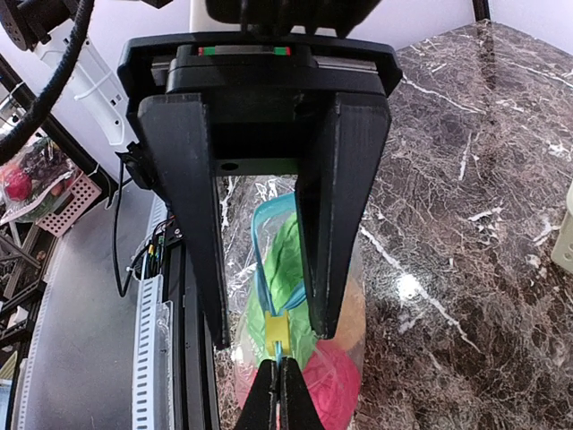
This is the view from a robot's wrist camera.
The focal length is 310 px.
dist the surface at (398, 117) to the surface at (414, 81) in inches? Digits only.
Answer: 4.1
How far is the surface at (365, 222) from the surface at (126, 276) in inches? Digits only.
Answer: 14.4
How far away does the surface at (422, 322) sit from the point where this was shot in inches? Digits only.
Answer: 9.1
How far back from the lens is the surface at (398, 117) in inches? Digits only.
Answer: 15.9
Which one's further back, the surface at (365, 222) or the surface at (133, 23)?
Answer: surface at (133, 23)
